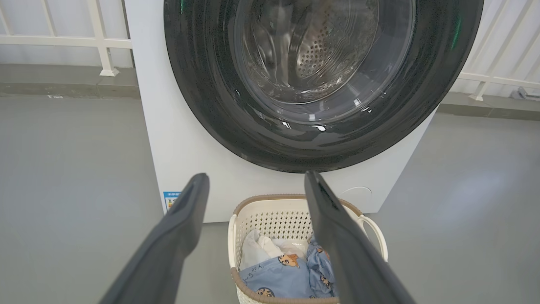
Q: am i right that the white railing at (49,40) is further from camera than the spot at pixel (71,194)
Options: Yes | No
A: Yes
